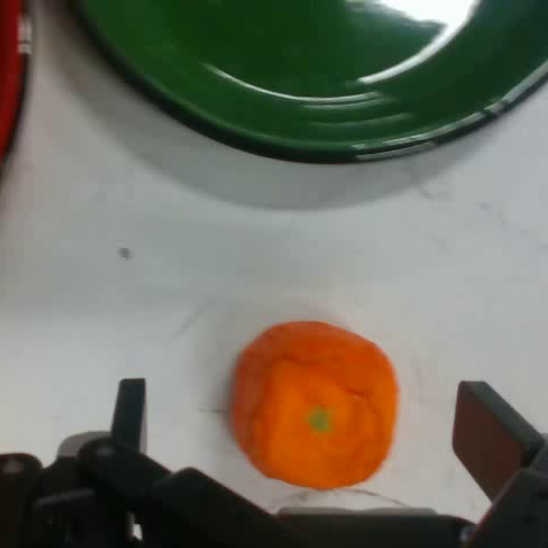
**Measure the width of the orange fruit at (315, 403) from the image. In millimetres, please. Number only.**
63

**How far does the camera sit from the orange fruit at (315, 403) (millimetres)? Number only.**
237

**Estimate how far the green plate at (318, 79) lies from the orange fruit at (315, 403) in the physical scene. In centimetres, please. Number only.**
13.2

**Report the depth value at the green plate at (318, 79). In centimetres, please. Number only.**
28.4

